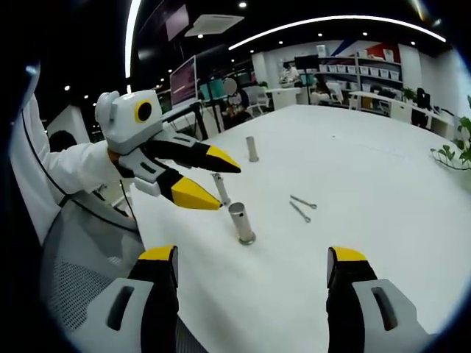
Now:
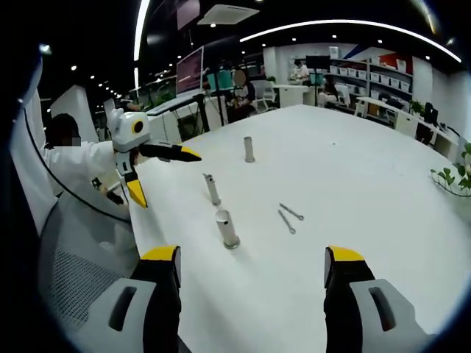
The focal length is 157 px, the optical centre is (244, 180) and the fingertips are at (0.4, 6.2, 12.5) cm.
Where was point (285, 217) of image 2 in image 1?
[297, 207]
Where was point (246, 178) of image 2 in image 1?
[252, 176]
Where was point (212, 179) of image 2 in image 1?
[220, 177]
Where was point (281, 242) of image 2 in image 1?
[297, 232]
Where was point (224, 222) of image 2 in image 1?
[239, 214]
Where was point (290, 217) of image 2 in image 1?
[302, 206]
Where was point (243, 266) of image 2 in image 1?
[261, 261]
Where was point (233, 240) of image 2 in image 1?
[249, 235]
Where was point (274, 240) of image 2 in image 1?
[290, 231]
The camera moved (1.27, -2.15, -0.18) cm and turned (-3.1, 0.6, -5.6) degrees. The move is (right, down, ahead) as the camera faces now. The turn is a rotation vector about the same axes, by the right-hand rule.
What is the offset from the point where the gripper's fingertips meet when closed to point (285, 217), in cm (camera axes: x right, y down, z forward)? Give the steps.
Same point in image 1: (297, 207)
Lens distortion: small
Without the rotation = (297, 207) rotated by (3.1, -0.6, 5.6) degrees = (292, 203)
Disparity in y = 203 − 217 = -14 px
Pixels from centre = 203 − 180 = 23 px
Depth = (focal length × move down − pixels from centre × move ahead) / disparity = (157 × (-2.15) − 23 × (-0.18)) / (-14) = (-337.55 − (-4.14)) / (-14) = -333.41 / (-14) = 23.8 cm
Right of the camera ≈ 6.4 cm
Down from the camera ≈ 5.9 cm
Offset = (right, down, depth) − fingertips = (6.4, 5.9, 23.8) − (0.4, 6.2, 12.5) = (6.0, -0.3, 11.3) cm
Would closing now pinch that exact spot? no
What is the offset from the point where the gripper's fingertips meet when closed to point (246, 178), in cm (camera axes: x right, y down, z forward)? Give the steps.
Same point in image 1: (252, 176)
Lens distortion: small
Without the rotation = (252, 176) rotated by (3.1, -0.6, 5.6) degrees = (251, 168)
Disparity in y = 168 − 178 = -10 px
Pixels from centre = 168 − 180 = -12 px
Depth = (focal length × move down − pixels from centre × move ahead) / disparity = (157 × (-2.15) − (-12) × (-0.18)) / (-10) = (-337.55 − 2.16) / (-10) = -339.71 / (-10) = 34.0 cm
Right of the camera = (x − centre x) × depth / focal length = (246 − 244) × 34.0 / 157 = 0.4 cm
Down from the camera = (y − centre y) × depth / focal length = (178 − 180) × 34.0 / 157 = -0.4 cm
Offset = (right, down, depth) − fingertips = (0.4, -0.4, 34.0) − (0.4, 6.2, 12.5) = (0.0, -6.6, 21.5) cm
Would closing now pinch that exact spot? no
